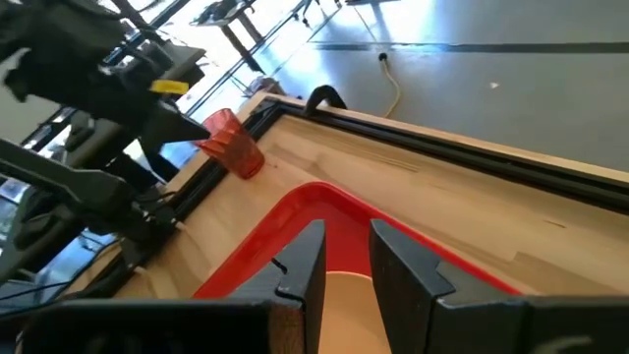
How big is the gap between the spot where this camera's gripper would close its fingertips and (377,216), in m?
0.277

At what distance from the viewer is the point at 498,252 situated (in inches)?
12.08

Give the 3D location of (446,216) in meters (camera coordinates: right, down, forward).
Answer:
(0.142, 0.044, 0.357)

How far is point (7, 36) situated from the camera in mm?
301

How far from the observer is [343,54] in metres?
2.749

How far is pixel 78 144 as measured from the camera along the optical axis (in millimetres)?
816

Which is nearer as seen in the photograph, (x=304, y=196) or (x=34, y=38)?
(x=34, y=38)

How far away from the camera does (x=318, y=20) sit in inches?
140.89

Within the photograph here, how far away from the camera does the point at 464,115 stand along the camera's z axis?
5.347 feet

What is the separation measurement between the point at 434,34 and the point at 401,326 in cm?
251.0

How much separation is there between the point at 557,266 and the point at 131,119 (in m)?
0.482

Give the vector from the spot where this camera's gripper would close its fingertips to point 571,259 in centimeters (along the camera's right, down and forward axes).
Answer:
(20.7, 5.2, 16.4)

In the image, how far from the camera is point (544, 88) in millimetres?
1479

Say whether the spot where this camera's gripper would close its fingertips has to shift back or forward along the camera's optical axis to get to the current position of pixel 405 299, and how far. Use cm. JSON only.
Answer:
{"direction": "back", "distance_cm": 3.6}

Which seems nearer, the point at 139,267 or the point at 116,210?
the point at 116,210

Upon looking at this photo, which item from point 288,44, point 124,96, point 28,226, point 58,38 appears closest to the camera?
point 58,38

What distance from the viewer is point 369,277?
1.036 feet

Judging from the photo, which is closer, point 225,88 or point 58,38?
point 58,38

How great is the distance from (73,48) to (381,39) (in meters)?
2.582

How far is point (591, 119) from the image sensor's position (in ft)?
4.168

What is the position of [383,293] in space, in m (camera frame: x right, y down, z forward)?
(0.018, 0.032, 0.089)

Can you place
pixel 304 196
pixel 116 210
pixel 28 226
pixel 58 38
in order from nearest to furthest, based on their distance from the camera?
pixel 58 38 → pixel 304 196 → pixel 116 210 → pixel 28 226

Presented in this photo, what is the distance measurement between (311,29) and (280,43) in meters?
0.398

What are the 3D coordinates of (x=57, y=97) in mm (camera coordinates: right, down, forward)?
(-294, -89, 352)

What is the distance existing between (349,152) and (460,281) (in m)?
0.449

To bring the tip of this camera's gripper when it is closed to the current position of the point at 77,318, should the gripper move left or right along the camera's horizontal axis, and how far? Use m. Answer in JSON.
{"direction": "left", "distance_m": 0.037}

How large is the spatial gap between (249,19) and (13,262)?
3.297 metres
